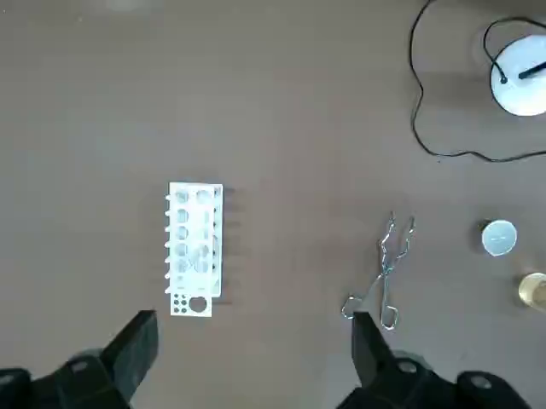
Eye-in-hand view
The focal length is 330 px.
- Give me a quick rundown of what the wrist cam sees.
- A view onto a plain grey-brown surface, with black gripper parts along the bottom edge. A white rack with round holes sits left of center, and a scissor-like metal clamp is right of center. Along the right side are a white disc with a black cable and two small round containers.
- Distance from camera to the spot at pixel x=188, y=378 minus distance to the white plastic test-tube rack at x=195, y=250: what is it?
- Along the optical axis, the spot at pixel x=188, y=378 is offset behind the white plastic test-tube rack at x=195, y=250 by 130 mm.
- Is the separation between the spot at pixel x=339, y=329 and the camera under 300 mm? True or false?
- false
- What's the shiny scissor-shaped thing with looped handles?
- It's a pair of metal tongs or a clamp.
- How far into the scene is the spot at pixel x=275, y=97, counting from the camera?
- The spot at pixel x=275, y=97 has a depth from the camera of 611 mm.
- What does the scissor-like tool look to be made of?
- Shiny metal, probably steel.
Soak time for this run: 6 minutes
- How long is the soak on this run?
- The soak is 6 minutes.
- need distance the white plastic test-tube rack at x=195, y=250 to the spot at pixel x=467, y=282
- The distance from the white plastic test-tube rack at x=195, y=250 to the spot at pixel x=467, y=282 is 527 mm.
